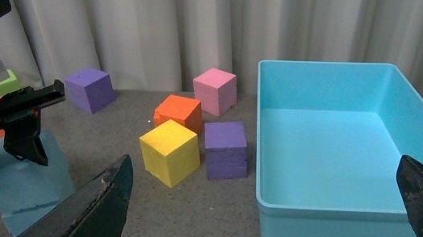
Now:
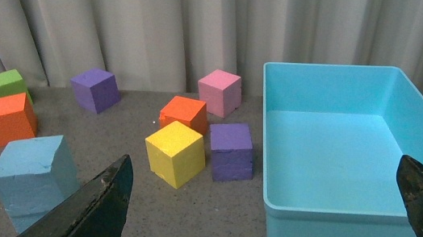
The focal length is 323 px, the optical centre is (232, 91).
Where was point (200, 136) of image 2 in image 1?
[194, 135]
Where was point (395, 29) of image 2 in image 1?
[391, 26]
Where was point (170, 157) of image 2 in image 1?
[164, 156]
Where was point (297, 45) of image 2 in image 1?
[292, 43]
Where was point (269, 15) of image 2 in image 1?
[264, 13]
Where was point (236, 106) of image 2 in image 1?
[231, 105]
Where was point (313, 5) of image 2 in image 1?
[308, 2]
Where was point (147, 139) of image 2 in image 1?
[141, 138]
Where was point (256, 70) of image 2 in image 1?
[251, 68]
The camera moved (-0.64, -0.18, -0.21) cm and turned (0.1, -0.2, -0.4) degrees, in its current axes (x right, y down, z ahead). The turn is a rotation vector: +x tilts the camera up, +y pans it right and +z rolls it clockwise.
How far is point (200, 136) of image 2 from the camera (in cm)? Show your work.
In image 1: (194, 135)
Lens distortion: small
Without the rotation = (194, 135) rotated by (-0.1, 0.2, 0.4) degrees = (195, 135)
Disparity in x = 195 - 200 = -5 px, too small to triangulate
Depth by eye: about 45.1 cm
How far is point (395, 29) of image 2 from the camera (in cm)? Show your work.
In image 1: (391, 26)
Lens distortion: small
Without the rotation = (391, 26) rotated by (-0.1, 0.2, 0.4) degrees = (393, 28)
Disparity in x = 393 - 395 = -2 px, too small to triangulate
Depth by eye: about 64.9 cm
